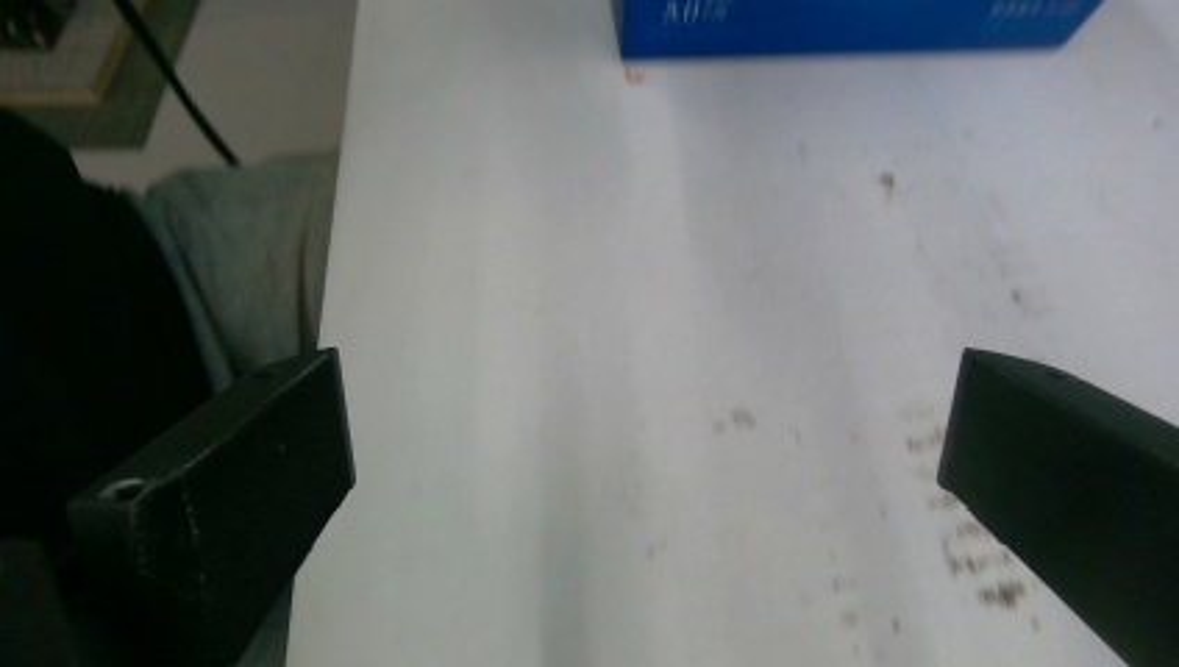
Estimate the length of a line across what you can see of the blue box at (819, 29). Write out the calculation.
Physical size ≈ 24.4 cm
Edge pixels: (618, 29), (1077, 29)
Size in pixels = 1077 - 618 = 459 px
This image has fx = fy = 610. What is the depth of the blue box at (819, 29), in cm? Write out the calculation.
Depth = focal length * physical size / size in pixels = 610 * 24.4 / 459 = 32.4 cm
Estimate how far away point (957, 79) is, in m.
0.317
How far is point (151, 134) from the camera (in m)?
1.100
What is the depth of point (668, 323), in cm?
24.7
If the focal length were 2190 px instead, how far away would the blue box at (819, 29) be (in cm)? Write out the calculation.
Depth = focal length * physical size / size in pixels = 2190 * 24.4 / 459 = 116.4 cm
